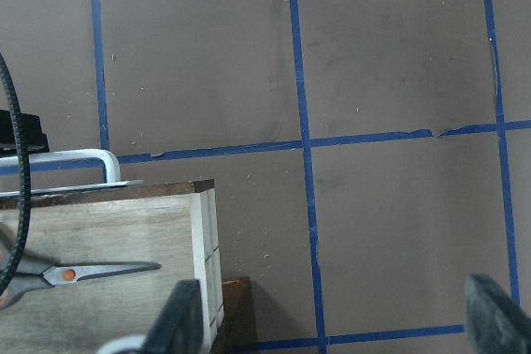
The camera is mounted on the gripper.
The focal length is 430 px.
The scissors, relative to the gripper: left side or right side?

left

Report the distance the scissors lies ahead of the fingertips along the gripper's heading.

9 in

